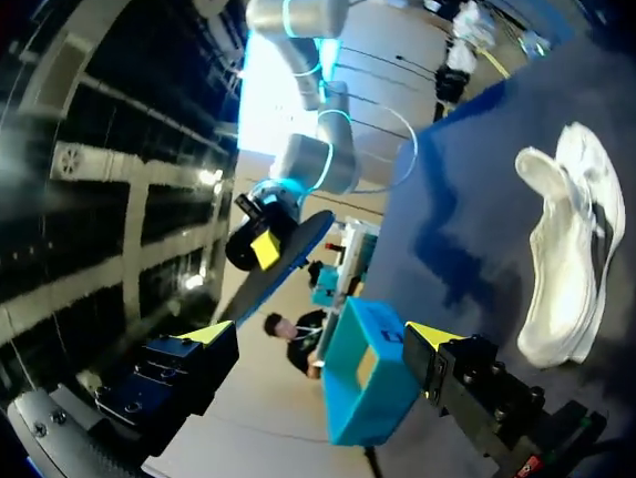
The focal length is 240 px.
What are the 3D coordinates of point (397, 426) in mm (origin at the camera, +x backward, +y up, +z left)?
(-412, -458, -191)

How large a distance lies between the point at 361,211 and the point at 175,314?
5076 mm

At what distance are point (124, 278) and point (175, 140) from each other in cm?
276.1

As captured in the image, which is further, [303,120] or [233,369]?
[233,369]

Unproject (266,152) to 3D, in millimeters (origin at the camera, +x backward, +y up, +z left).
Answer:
(-1851, 727, 436)

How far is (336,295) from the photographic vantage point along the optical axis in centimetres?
189.7

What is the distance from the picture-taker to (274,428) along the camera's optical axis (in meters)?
1.512

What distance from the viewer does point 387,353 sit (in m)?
0.413

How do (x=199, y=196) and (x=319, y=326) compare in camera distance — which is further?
(x=199, y=196)

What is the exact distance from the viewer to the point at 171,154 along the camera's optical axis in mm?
3620

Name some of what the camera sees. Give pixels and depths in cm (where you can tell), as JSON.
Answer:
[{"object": "insole", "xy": [285, 263], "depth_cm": 19.6}, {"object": "shoe", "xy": [567, 248]}]

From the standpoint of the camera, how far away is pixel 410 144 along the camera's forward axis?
87.2 centimetres

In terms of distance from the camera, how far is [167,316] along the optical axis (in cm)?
446.4

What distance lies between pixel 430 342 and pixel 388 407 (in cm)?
47.3

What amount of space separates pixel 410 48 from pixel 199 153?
4.441 metres

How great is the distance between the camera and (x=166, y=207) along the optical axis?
3.950m

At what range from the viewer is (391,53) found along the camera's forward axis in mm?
1764

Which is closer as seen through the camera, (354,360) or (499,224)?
(499,224)
